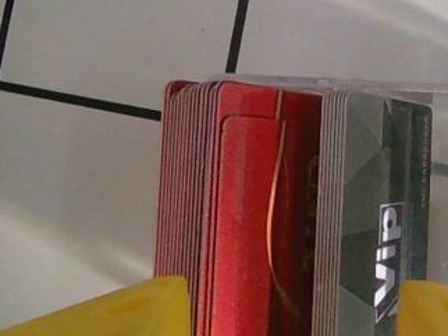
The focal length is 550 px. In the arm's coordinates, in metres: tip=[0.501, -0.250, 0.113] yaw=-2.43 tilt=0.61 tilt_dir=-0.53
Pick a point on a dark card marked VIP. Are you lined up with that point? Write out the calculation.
Dark card marked VIP: pixel (379, 230)
Spot straight below the gripper: (322, 274)
Gap right in the image ≈ 0.013 m
Gap up in the image ≈ 0.009 m
Image right, in the arm's axes = (cos(yaw), sin(yaw)) = (cos(-2.43), sin(-2.43)) = (-0.757, -0.653)
Image up, in the arm's axes = (-sin(yaw), cos(yaw)) = (0.653, -0.757)
Move = gap right * image right + gap up * image up = 0.013 * (-0.757, -0.653) + 0.009 * (0.653, -0.757) = (-0.004, -0.015) m
Target = tip + move = (0.501, -0.250) + (-0.004, -0.015) = (0.497, -0.265) m
Length of the move = sqrt((-0.004)^2 + (-0.015)^2) = 0.016 m
Lined up (within 0.02 m)? 0.016 < 0.02, so yes
